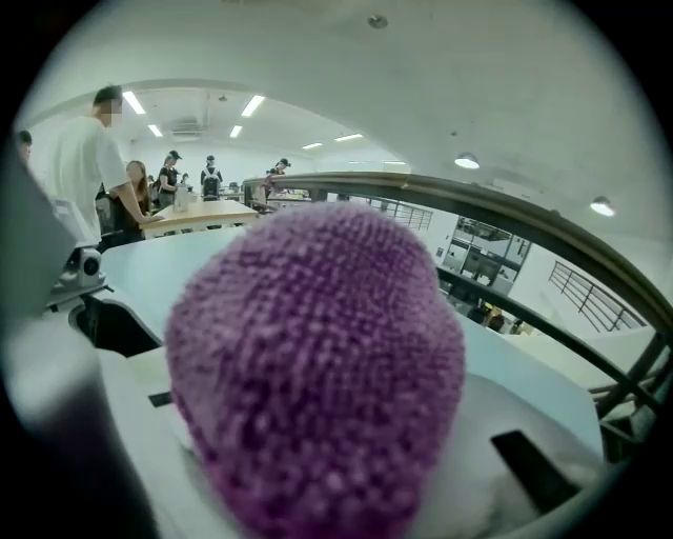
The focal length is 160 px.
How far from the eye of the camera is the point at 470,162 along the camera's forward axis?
7.570 feet

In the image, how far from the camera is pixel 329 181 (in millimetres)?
623
